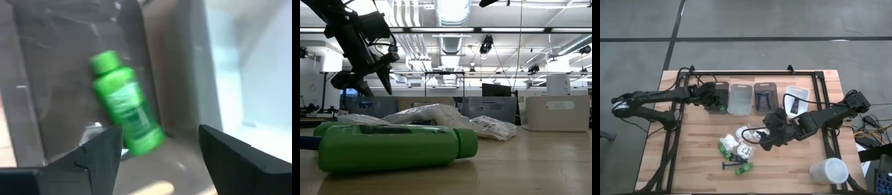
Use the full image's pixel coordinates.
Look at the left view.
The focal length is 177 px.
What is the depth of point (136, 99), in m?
0.158
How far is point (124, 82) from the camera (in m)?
0.156
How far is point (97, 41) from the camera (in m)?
0.174
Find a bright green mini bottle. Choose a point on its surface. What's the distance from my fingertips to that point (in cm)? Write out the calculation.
Where the fingertips would meet: at (161, 131), depth ≈ 11.0 cm
Bright green mini bottle: at (127, 118), depth ≈ 15.6 cm
Ahead = object depth - fingertip depth = 15.6 - 11.0 = 4.6 cm
Right of the fingertips ≈ -2.6 cm
Down from the fingertips ≈ -0.3 cm
Total distance = sqrt(ahead^2 + right^2 + down^2) = sqrt(4.6^2 + (-2.6)^2 + (-0.3)^2) = 5.3 cm
